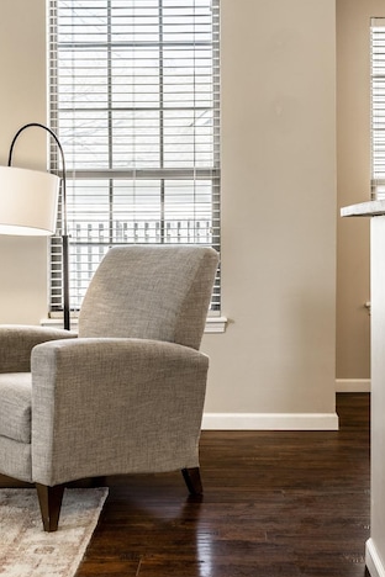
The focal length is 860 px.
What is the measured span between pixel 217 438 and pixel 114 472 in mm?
1343

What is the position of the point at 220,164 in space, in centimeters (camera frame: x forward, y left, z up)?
(470, -15, 68)

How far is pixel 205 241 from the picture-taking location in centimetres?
473

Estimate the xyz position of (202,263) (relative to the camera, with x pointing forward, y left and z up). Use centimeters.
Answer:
(354, -4, 11)

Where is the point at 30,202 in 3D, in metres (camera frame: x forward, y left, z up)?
(3.86, 0.73, 0.39)

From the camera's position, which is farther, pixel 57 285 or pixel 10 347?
pixel 57 285

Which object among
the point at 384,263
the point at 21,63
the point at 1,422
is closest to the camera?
the point at 384,263

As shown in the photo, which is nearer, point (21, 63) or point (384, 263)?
point (384, 263)

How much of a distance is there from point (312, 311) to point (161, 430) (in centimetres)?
163

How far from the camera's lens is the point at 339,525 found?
311 centimetres

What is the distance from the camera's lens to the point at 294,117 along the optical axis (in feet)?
15.2

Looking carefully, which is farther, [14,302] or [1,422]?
[14,302]

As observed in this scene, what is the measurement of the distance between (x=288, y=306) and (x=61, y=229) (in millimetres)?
1323

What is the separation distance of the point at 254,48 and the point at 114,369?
7.38 feet

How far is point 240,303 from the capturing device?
4702 millimetres

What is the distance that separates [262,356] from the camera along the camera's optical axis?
4699 millimetres

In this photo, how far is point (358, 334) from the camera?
5857 millimetres

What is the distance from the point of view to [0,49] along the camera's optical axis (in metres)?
4.65

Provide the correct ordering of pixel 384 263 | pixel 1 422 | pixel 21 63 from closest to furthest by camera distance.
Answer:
1. pixel 384 263
2. pixel 1 422
3. pixel 21 63

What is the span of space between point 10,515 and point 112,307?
95cm

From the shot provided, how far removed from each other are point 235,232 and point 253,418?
3.32 ft

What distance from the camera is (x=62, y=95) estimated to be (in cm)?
472

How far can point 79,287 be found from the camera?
4743 millimetres
